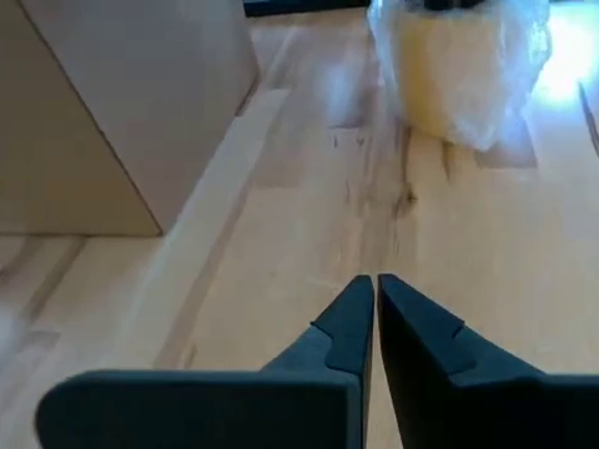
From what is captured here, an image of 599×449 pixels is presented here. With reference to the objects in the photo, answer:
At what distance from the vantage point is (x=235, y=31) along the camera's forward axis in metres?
0.416

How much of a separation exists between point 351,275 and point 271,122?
0.672 feet

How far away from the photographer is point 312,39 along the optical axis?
529mm

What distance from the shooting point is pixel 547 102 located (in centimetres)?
34.6

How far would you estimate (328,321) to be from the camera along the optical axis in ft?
0.257

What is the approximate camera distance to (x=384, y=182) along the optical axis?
31.2 cm

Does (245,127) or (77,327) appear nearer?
(77,327)

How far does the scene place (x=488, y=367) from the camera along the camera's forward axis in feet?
0.193

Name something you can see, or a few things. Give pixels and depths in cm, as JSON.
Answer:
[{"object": "plastic wrap", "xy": [459, 62], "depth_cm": 27.4}]

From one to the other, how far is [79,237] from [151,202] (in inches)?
3.26

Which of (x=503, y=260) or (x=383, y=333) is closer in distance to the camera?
(x=383, y=333)

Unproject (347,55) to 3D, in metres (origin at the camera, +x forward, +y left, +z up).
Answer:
(0.479, -0.058, 0.201)

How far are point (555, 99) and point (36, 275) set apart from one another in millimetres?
452

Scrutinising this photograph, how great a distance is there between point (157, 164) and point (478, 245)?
9.08 inches

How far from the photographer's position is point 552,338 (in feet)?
0.668

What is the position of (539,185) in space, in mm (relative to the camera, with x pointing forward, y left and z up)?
(279, -174, 28)

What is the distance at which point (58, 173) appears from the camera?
280 millimetres

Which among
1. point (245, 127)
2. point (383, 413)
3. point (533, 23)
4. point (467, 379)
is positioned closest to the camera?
point (467, 379)
